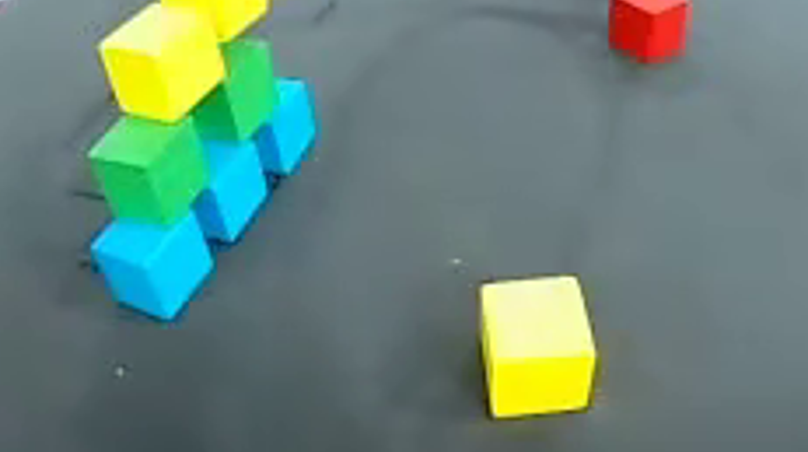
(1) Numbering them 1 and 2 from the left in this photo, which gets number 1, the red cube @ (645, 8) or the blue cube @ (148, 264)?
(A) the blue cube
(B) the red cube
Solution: A
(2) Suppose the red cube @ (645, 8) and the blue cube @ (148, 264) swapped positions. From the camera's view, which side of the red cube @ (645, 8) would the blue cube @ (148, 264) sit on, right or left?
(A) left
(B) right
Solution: B
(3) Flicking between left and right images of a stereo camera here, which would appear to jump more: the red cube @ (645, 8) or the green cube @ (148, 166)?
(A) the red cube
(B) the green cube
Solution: B
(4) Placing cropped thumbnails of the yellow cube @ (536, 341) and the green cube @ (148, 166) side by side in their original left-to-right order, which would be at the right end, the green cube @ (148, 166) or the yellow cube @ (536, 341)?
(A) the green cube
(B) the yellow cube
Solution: B
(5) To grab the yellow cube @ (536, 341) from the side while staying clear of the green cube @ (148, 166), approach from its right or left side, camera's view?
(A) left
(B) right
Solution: B
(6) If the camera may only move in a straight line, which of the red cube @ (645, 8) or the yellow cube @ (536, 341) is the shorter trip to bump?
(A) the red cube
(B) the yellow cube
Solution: B
